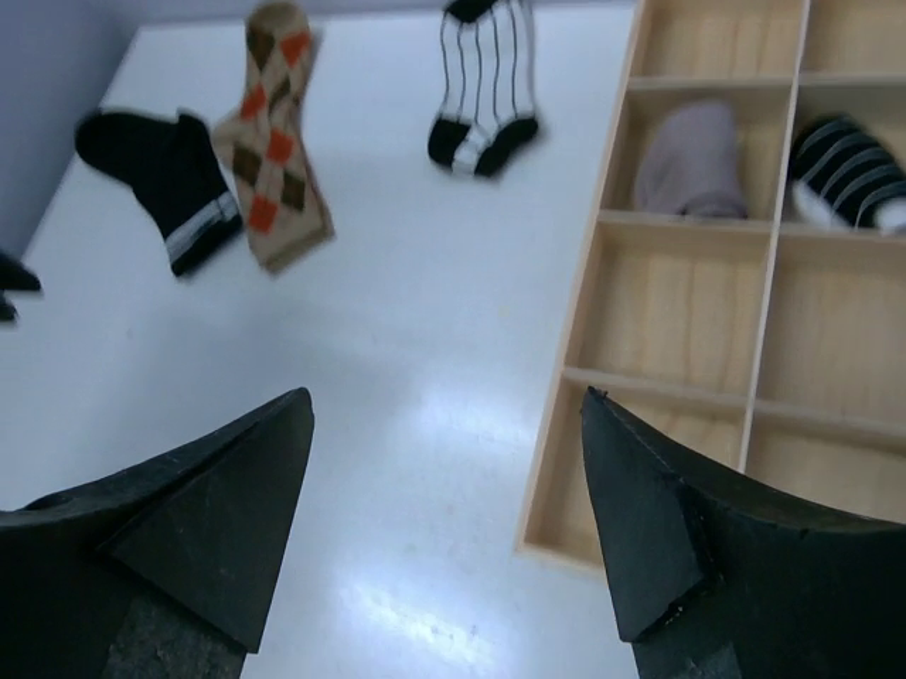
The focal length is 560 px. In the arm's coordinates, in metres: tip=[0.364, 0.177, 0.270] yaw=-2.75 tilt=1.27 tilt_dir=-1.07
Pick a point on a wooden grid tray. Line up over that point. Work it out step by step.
Wooden grid tray: pixel (666, 382)
Where the gripper would land: (586, 494)
Gap right in the picture ≈ 0.059 m
Gap up in the picture ≈ 0.069 m
Picture right, in the arm's axes = (cos(yaw), sin(yaw)) = (cos(-2.75), sin(-2.75)) = (-0.924, -0.382)
Picture up, in the arm's axes = (-sin(yaw), cos(yaw)) = (0.382, -0.924)
Move = gap right · picture right + gap up · picture up = 0.059 · (-0.924, -0.382) + 0.069 · (0.382, -0.924) = (-0.028, -0.086) m
Target = tip + move = (0.364, 0.177) + (-0.028, -0.086) = (0.336, 0.091) m
Distance to move = √((-0.028)² + (-0.086)²) = 0.090 m
Lined up to begin with (within 0.02 m)? 0.090 ≥ 0.02, so no
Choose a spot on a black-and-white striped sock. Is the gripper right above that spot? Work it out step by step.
Black-and-white striped sock: pixel (482, 85)
Where the gripper would land: (586, 494)
Gap right in the picture ≈ -0.063 m
Gap up in the picture ≈ 0.353 m
Picture right, in the arm's axes = (cos(yaw), sin(yaw)) = (cos(-2.75), sin(-2.75)) = (-0.924, -0.382)
Picture up, in the arm's axes = (-sin(yaw), cos(yaw)) = (0.382, -0.924)
Move = gap right · picture right + gap up · picture up = -0.063 · (-0.924, -0.382) + 0.353 · (0.382, -0.924) = (0.193, -0.302) m
Target = tip + move = (0.364, 0.177) + (0.193, -0.302) = (0.557, -0.125) m
Distance to move = √(0.193² + (-0.302)²) = 0.358 m
Lined up (within 0.02 m)? 0.358 ≥ 0.02, so no
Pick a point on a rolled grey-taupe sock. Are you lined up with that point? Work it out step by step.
Rolled grey-taupe sock: pixel (690, 159)
Where the gripper would land: (586, 494)
Gap right in the picture ≈ 0.091 m
Gap up in the picture ≈ 0.202 m
Picture right, in the arm's axes = (cos(yaw), sin(yaw)) = (cos(-2.75), sin(-2.75)) = (-0.924, -0.382)
Picture up, in the arm's axes = (-sin(yaw), cos(yaw)) = (0.382, -0.924)
Move = gap right · picture right + gap up · picture up = 0.091 · (-0.924, -0.382) + 0.202 · (0.382, -0.924) = (-0.007, -0.221) m
Target = tip + move = (0.364, 0.177) + (-0.007, -0.221) = (0.357, -0.044) m
Distance to move = √((-0.007)² + (-0.221)²) = 0.221 m
Lined up (within 0.02 m)? 0.221 ≥ 0.02, so no
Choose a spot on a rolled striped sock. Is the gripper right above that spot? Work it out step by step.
Rolled striped sock: pixel (850, 170)
Where the gripper would land: (586, 494)
Gap right in the picture ≈ 0.178 m
Gap up in the picture ≈ 0.176 m
Picture right, in the arm's axes = (cos(yaw), sin(yaw)) = (cos(-2.75), sin(-2.75)) = (-0.924, -0.382)
Picture up, in the arm's axes = (-sin(yaw), cos(yaw)) = (0.382, -0.924)
Move = gap right · picture right + gap up · picture up = 0.178 · (-0.924, -0.382) + 0.176 · (0.382, -0.924) = (-0.097, -0.231) m
Target = tip + move = (0.364, 0.177) + (-0.097, -0.231) = (0.267, -0.054) m
Distance to move = √((-0.097)² + (-0.231)²) = 0.251 m
Lined up (within 0.02 m)? 0.251 ≥ 0.02, so no
